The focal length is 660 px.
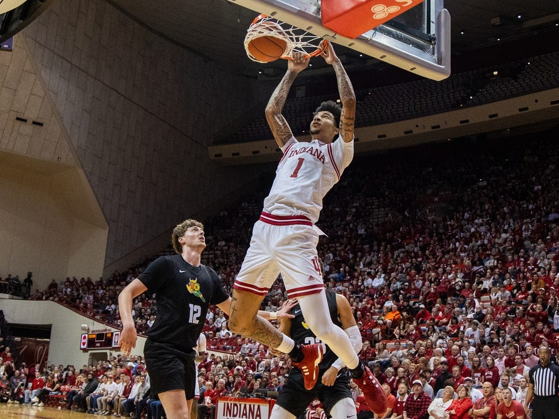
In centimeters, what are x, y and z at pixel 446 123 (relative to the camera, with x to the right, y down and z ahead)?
(723, -373, 2860)

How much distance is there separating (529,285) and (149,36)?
21.7 metres

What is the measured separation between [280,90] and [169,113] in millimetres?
28066

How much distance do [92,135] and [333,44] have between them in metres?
10.9

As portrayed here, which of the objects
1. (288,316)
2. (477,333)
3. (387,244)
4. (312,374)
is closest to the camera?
(312,374)

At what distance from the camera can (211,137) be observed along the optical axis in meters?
35.4

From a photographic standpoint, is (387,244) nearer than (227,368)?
No

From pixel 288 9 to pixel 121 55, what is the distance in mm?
26599

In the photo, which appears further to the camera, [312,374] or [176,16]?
[176,16]

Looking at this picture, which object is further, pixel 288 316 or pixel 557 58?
pixel 557 58

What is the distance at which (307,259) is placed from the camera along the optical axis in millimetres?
4515

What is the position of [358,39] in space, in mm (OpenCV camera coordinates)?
(606, -1306, 5083)

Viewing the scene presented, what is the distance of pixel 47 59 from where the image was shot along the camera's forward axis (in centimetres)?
2578

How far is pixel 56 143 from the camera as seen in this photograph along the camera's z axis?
2708 cm

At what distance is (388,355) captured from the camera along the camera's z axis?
1396 cm

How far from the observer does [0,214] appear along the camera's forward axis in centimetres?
2946

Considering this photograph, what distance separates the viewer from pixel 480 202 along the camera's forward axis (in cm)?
2654

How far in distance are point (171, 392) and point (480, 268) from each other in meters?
16.6

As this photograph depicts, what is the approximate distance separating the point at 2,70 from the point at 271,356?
1562 centimetres

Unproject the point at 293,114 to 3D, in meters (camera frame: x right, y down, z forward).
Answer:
(0.74, -5.00, 34.68)

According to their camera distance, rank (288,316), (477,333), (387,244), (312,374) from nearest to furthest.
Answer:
(312,374)
(288,316)
(477,333)
(387,244)

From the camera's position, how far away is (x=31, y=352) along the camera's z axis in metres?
27.3

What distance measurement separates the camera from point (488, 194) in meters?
26.8
